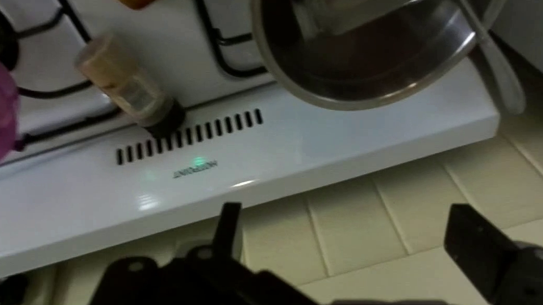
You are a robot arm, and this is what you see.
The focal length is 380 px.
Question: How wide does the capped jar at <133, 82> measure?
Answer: ~4.2 centimeters

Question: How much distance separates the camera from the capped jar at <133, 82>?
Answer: ~34.3 centimeters

